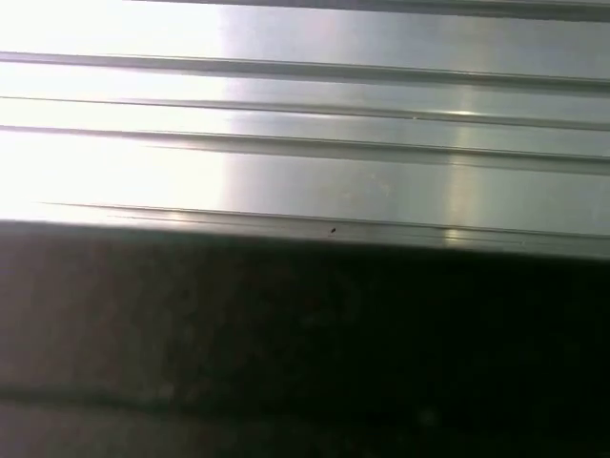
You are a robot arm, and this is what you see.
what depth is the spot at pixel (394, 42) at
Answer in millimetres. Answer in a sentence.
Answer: The camera sees the spot at pixel (394, 42) at a depth of 194 mm.
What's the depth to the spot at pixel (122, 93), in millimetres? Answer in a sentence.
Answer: The z-distance from the camera to the spot at pixel (122, 93) is 198 mm.
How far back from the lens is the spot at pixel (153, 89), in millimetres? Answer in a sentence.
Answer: From where the picture was taken, the spot at pixel (153, 89) is about 197 mm away.
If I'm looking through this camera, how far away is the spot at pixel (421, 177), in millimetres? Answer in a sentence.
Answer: The distance from the camera to the spot at pixel (421, 177) is 191 mm.
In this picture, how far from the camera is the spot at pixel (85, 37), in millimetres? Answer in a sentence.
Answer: Measured from the camera, the spot at pixel (85, 37) is 198 mm away.
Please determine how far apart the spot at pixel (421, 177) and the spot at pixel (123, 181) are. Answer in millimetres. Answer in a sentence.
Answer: Measured in 3D, the distance from the spot at pixel (421, 177) to the spot at pixel (123, 181) is 155 mm.
